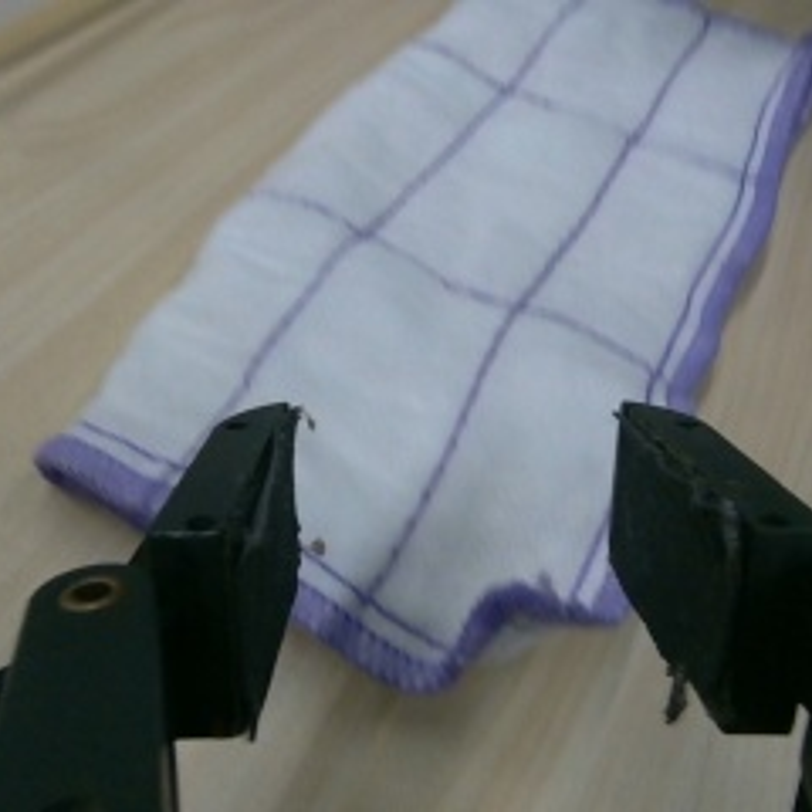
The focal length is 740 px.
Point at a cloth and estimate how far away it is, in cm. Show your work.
Location: (465, 279)
Edges: (282, 162), (687, 408)
Apparent span = √((687 − 282)² + (408 − 162)²) = 474 px
True span ≈ 13.7 cm
Distance from the camera = focal length × true span / apparent span = 740 × 13.7 / 474 = 21.4 cm
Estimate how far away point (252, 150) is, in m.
0.228
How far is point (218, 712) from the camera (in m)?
0.071
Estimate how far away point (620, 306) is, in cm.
20.4
